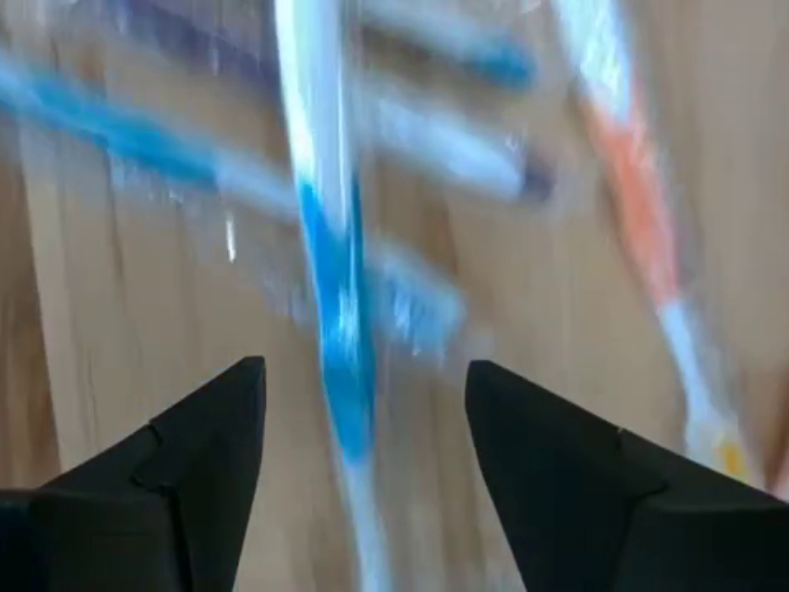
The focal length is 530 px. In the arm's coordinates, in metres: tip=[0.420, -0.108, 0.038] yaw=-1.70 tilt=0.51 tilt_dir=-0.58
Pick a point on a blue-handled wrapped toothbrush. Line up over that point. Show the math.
Blue-handled wrapped toothbrush: at (329, 313)
Going straight down, the gripper lands at: (349, 389)
Gap right in the picture ≈ -0.007 m
Gap up in the picture ≈ 0.017 m
Picture right, in the arm's axes = (cos(yaw), sin(yaw)) = (cos(-1.70), sin(-1.70)) = (-0.129, -0.992)
Picture up, in the arm's axes = (-sin(yaw), cos(yaw)) = (0.992, -0.129)
Move = gap right · picture right + gap up · picture up = -0.007 · (-0.129, -0.992) + 0.017 · (0.992, -0.129) = (0.018, 0.005) m
New position = tip + move = (0.420, -0.108) + (0.018, 0.005) = (0.438, -0.103) m
Distance to move = √(0.018² + 0.005²) = 0.019 m
Lined up already (within 0.02 m)? 0.019 < 0.02, so yes
